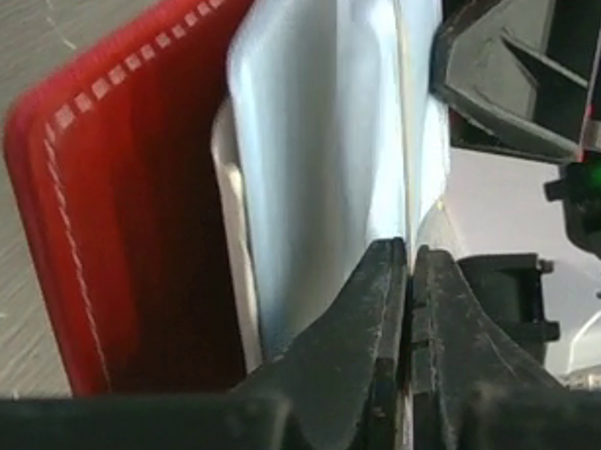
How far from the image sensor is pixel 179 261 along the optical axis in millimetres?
113

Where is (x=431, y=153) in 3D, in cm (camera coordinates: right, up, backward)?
(3.4, 1.9, -21.7)

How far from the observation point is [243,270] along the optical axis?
10.9cm

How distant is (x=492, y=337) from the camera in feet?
0.309

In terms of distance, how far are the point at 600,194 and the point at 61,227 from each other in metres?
0.325

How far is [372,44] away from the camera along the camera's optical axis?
5.57 inches

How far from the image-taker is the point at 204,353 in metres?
0.123

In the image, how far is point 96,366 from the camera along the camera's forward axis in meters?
0.109

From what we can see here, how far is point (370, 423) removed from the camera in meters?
0.071

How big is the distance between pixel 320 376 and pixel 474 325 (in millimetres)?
23

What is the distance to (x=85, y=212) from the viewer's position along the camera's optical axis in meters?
0.098

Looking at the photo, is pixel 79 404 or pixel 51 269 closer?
pixel 79 404

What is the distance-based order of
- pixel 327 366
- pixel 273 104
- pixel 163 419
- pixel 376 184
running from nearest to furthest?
pixel 163 419 < pixel 327 366 < pixel 273 104 < pixel 376 184

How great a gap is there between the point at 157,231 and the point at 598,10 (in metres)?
0.201

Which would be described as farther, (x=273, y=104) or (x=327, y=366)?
(x=273, y=104)

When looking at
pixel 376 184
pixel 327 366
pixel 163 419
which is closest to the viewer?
pixel 163 419

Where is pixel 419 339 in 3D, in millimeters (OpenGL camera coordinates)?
(14, -13, -97)

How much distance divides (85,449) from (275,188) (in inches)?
3.06

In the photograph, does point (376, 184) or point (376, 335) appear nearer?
point (376, 335)

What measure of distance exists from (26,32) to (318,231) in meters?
0.319

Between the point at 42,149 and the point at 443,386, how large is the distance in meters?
0.047

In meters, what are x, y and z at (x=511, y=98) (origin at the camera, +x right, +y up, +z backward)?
(0.063, 0.037, -0.243)

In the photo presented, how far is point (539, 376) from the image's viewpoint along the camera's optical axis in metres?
0.084
